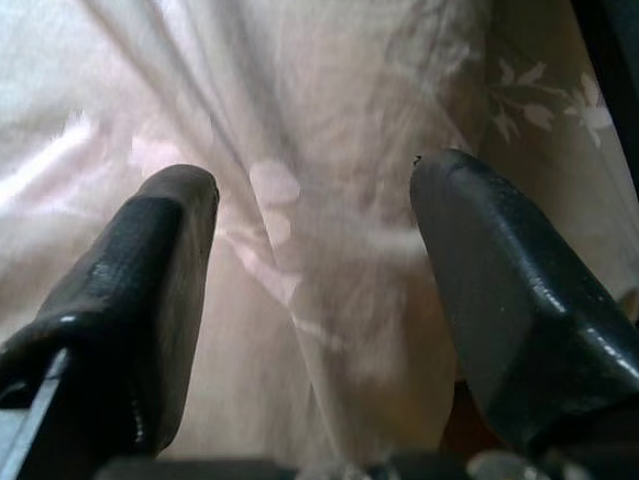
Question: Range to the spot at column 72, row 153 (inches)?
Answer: ~6.3in

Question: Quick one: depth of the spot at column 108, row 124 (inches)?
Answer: ~6.5in

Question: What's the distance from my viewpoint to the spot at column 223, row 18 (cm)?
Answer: ~17.6cm

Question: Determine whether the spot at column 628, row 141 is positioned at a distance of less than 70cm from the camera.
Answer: yep

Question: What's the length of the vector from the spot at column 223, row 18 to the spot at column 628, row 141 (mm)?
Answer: ~307mm

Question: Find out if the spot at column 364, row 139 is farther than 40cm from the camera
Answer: nope

